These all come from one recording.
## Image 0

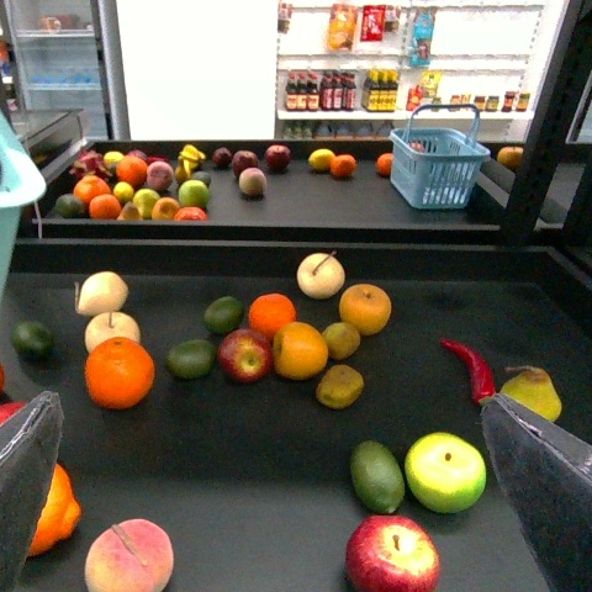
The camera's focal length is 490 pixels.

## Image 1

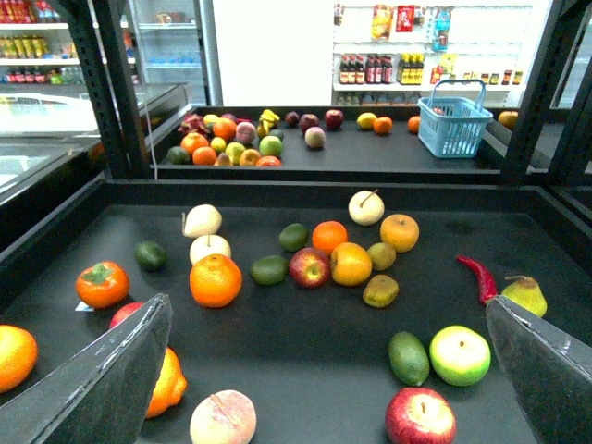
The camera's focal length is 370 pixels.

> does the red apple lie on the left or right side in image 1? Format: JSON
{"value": "right"}
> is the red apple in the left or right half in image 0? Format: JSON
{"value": "right"}
